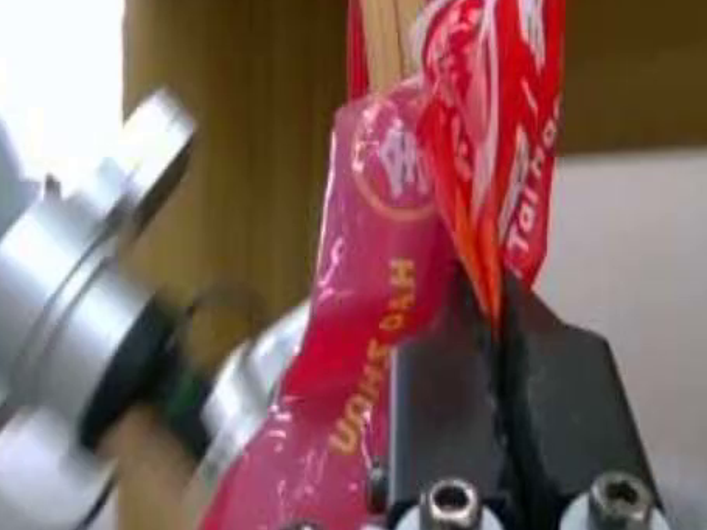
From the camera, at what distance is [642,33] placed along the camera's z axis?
727 millimetres

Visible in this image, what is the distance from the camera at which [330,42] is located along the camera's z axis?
2.772 ft

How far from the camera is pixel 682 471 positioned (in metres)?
1.00

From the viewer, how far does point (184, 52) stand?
0.71 m

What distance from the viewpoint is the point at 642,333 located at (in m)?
1.04

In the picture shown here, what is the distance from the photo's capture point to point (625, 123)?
2.412 ft
